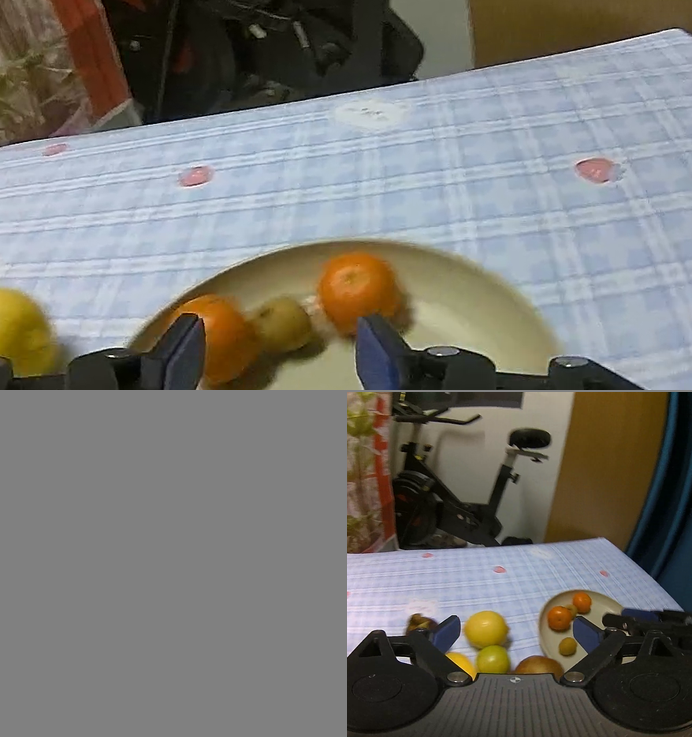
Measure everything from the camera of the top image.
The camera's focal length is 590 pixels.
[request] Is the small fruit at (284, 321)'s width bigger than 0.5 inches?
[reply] yep
